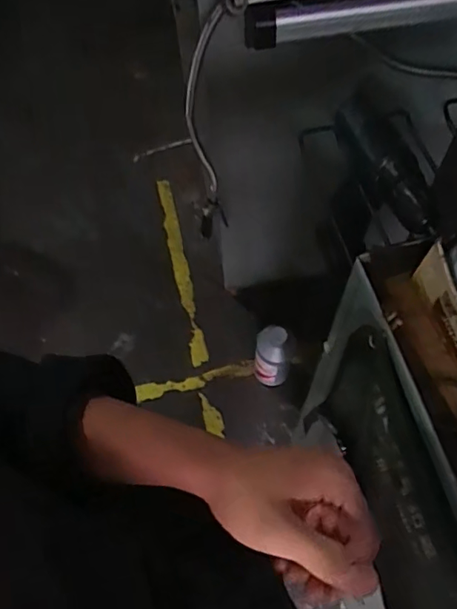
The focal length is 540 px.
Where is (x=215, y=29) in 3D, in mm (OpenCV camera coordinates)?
(-17, -354, 722)

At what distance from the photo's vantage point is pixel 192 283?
158.1 centimetres

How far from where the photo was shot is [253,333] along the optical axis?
145.1 cm

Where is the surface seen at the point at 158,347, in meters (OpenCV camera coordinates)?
(-0.196, 0.122, 1.535)

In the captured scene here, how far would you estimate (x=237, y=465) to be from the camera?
1.103ft

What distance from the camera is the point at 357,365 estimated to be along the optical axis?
52.2 centimetres

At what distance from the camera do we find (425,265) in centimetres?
46.1

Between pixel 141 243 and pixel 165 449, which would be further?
pixel 141 243

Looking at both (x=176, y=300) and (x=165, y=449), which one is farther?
(x=176, y=300)

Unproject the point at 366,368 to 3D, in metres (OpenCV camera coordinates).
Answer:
(0.129, 0.060, 0.498)

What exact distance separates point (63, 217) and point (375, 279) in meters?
1.432

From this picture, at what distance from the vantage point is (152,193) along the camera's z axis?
5.670 feet

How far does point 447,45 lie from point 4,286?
1262 mm

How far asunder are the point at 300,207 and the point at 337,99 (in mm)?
303

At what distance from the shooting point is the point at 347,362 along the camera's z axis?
0.548 m

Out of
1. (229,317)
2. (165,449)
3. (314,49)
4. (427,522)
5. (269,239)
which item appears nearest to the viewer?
(165,449)

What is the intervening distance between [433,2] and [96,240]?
4.007 ft

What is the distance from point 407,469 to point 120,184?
146.1 centimetres

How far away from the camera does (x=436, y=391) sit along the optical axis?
17.67 inches

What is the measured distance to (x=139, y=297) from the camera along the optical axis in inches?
63.96

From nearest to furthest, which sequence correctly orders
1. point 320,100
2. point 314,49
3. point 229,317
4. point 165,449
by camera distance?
point 165,449 < point 314,49 < point 320,100 < point 229,317

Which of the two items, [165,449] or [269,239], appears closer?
[165,449]

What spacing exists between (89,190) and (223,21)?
109.7 centimetres
